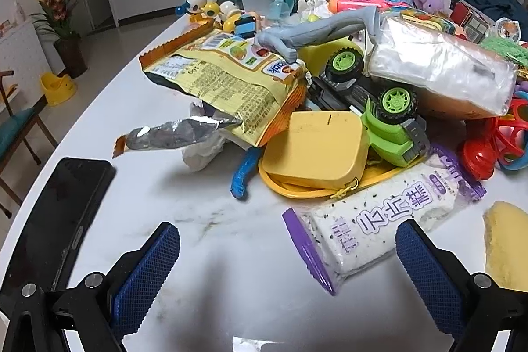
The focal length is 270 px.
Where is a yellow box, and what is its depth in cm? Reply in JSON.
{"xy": [317, 150], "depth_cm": 15.5}
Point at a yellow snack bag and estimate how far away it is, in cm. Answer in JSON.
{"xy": [221, 76], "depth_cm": 15.9}
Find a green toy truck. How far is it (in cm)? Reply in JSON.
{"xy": [383, 115], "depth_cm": 15.2}
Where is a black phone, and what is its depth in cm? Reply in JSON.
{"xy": [63, 212], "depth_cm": 15.2}
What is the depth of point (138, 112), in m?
0.249
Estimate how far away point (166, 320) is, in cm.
11.5
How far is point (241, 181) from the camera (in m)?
0.170
